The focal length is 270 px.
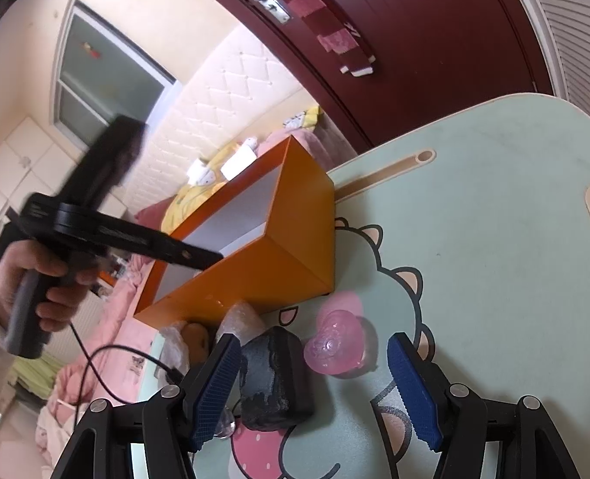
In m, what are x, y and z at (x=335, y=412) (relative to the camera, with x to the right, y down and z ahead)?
(0.021, 0.095, 0.123)

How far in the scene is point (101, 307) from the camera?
164.4 cm

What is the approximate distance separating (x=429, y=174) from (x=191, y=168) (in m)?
1.271

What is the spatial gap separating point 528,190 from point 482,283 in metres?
0.073

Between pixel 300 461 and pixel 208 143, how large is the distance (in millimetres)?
1288

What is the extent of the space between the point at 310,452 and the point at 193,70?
46.77 inches

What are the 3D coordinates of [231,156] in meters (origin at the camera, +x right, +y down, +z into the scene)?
(-0.269, -0.354, 1.073)

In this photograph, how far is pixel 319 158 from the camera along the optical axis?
803mm

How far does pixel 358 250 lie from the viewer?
0.623 feet

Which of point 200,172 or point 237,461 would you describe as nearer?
point 237,461

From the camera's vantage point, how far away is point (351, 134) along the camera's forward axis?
0.929 meters

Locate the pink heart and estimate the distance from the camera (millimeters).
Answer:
(333,347), 136 millimeters

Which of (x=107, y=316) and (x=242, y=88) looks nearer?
(x=242, y=88)

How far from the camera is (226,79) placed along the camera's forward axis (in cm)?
88.2

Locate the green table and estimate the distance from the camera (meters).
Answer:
(509, 242), 0.112 meters

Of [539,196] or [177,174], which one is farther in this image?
[177,174]

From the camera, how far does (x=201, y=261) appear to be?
20.6cm

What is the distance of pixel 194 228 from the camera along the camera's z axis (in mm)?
331

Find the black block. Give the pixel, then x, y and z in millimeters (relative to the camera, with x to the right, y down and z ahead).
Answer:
(275,377), at (-12, 74, 130)

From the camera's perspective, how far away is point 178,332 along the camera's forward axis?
0.222m
